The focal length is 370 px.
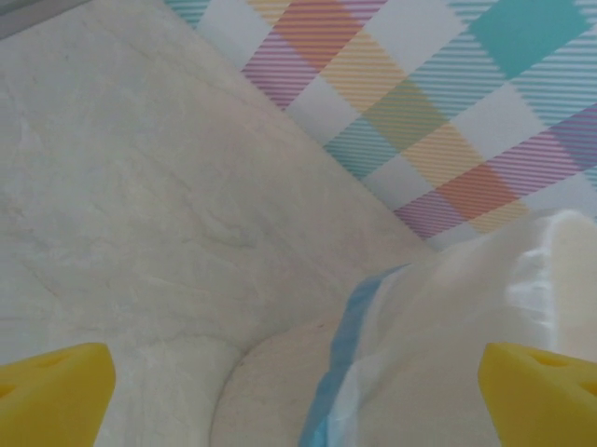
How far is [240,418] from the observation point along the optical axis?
0.300 metres

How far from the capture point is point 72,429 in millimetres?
76

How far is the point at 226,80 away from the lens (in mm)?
520

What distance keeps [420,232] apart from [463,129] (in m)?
0.218

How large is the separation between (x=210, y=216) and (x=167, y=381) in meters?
0.177

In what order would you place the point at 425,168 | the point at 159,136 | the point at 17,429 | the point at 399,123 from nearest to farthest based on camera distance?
the point at 17,429, the point at 159,136, the point at 399,123, the point at 425,168

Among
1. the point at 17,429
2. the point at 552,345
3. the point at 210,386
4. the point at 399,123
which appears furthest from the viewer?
the point at 399,123

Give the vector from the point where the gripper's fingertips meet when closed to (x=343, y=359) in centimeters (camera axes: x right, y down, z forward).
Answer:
(2.7, 4.0, 11.1)

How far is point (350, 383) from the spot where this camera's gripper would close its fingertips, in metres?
0.112

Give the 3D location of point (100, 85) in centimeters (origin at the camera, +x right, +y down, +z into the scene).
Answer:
(-21.2, -15.3, 39.8)

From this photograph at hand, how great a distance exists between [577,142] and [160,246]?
0.535 meters

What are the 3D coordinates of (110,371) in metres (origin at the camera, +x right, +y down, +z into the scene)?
(-0.046, 0.037, 0.092)

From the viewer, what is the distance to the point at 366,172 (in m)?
0.621

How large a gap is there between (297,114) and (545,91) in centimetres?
33.4

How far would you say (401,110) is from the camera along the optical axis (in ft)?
1.722

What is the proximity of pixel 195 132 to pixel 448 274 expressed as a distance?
0.357 meters

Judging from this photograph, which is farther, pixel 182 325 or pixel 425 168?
pixel 425 168

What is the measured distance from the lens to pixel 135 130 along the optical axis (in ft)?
1.321

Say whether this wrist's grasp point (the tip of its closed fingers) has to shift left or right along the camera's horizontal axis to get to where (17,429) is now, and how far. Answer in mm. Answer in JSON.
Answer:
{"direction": "left", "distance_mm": 47}

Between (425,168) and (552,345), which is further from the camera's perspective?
(425,168)

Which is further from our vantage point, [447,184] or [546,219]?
[447,184]

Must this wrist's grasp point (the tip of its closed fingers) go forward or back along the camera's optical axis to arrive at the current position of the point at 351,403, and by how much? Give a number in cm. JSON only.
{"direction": "forward", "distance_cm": 9.3}

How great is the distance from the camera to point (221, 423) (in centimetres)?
32.1

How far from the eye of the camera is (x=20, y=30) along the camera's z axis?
374mm

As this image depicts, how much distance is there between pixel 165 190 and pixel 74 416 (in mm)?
342

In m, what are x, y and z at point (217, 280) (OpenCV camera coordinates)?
(-0.081, 0.060, 0.393)

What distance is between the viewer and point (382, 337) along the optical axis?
196mm
